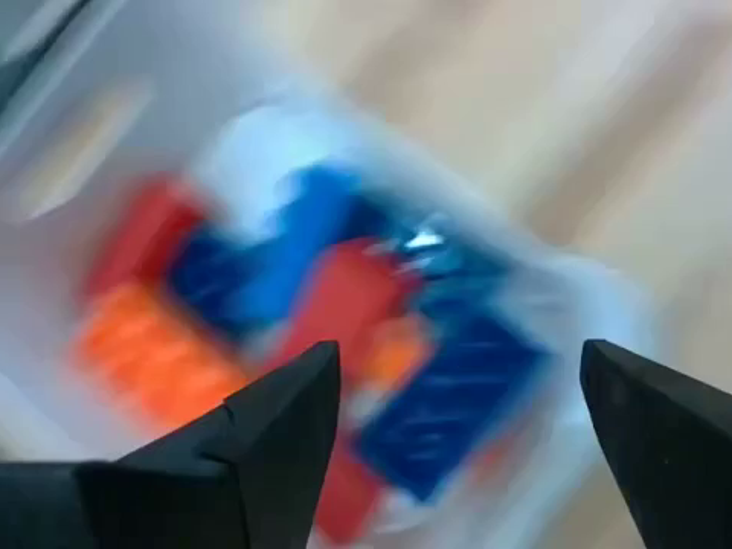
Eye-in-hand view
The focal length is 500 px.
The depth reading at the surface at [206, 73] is 24.3 centimeters.
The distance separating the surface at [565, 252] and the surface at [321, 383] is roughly 15.3 centimeters.
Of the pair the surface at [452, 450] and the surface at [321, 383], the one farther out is the surface at [452, 450].
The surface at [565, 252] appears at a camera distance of 20.7 centimeters.
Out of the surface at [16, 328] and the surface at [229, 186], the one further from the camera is the surface at [229, 186].
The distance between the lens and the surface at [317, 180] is 19.1 centimeters.
